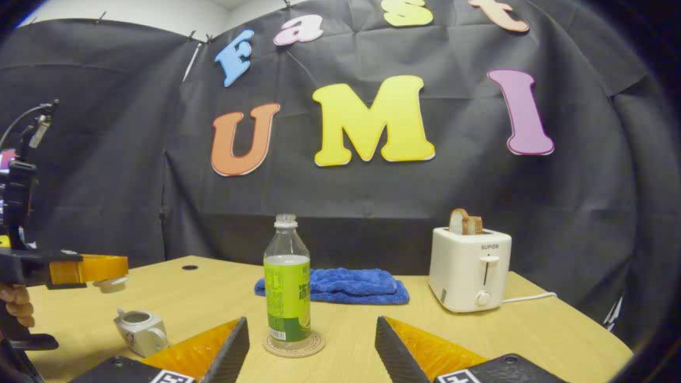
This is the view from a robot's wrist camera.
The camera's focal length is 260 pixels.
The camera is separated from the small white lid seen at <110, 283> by 0.175 meters.
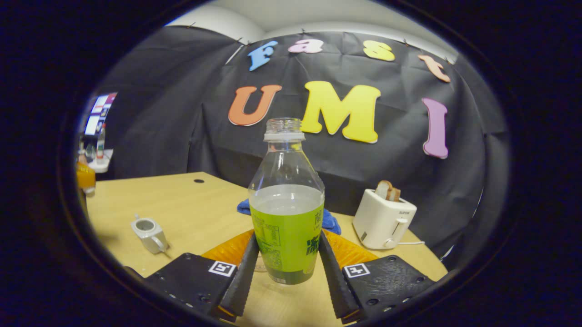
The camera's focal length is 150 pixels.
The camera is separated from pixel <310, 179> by 0.105 meters.
